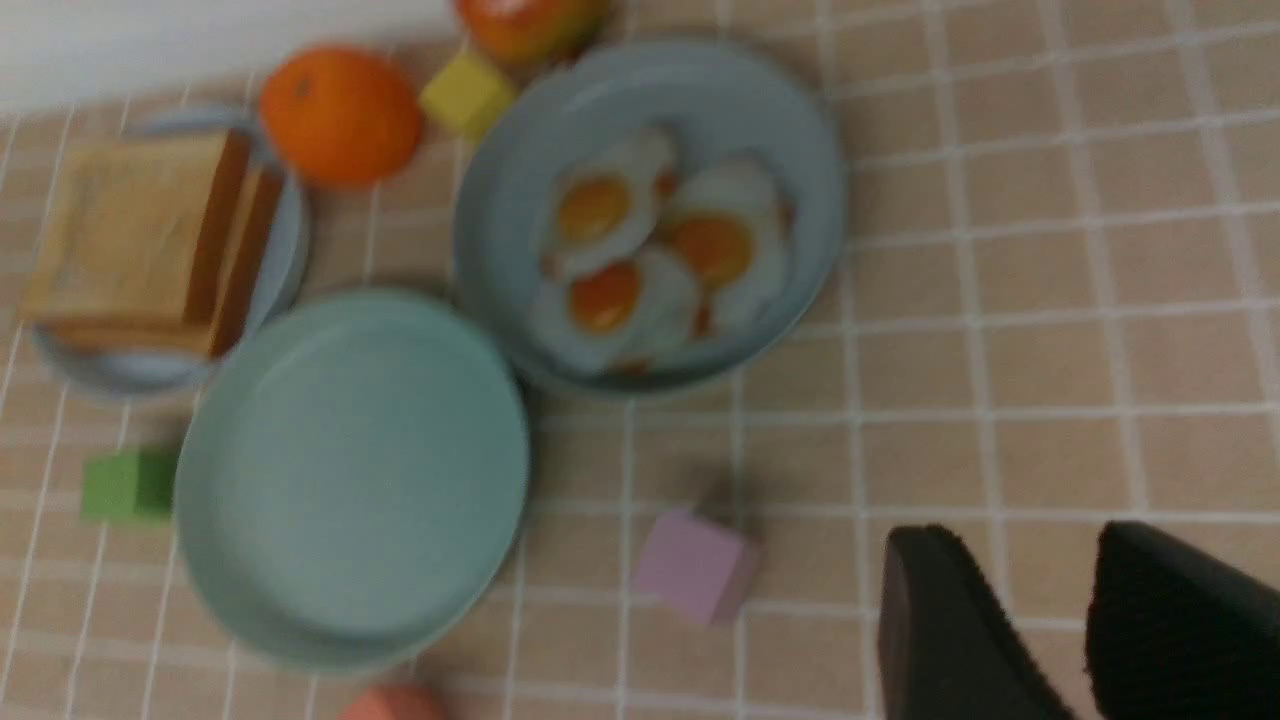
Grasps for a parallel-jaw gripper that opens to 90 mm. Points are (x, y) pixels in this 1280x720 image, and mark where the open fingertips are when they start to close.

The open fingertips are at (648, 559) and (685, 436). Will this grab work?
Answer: No

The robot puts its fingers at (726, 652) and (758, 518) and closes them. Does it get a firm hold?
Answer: Yes

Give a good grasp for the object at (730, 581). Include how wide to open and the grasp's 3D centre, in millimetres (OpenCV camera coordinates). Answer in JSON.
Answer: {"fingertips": [[642, 541], [774, 602]], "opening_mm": 60, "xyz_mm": [19, 77, 358]}

